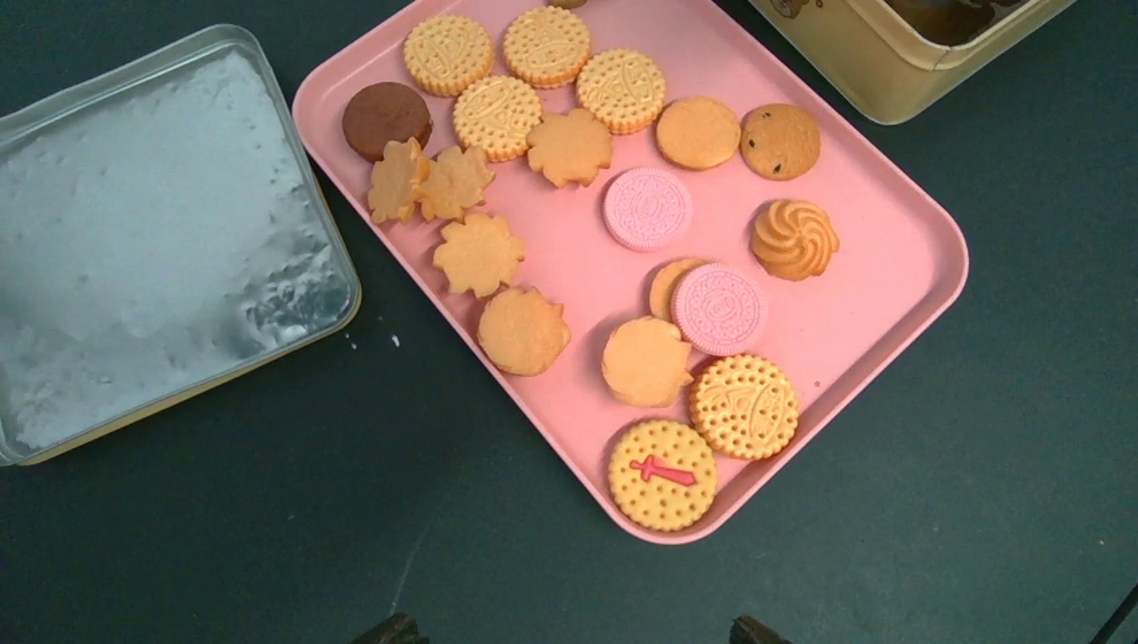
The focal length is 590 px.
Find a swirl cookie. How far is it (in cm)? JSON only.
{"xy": [796, 242], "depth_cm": 27.7}
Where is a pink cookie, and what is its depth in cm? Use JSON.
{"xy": [646, 197], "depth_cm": 29.1}
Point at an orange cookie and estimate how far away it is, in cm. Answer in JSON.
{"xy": [646, 349], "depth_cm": 26.4}
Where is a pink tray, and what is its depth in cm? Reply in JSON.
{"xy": [851, 314], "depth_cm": 28.1}
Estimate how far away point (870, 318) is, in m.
0.280
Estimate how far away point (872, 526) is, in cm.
25.9
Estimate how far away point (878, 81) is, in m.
0.288
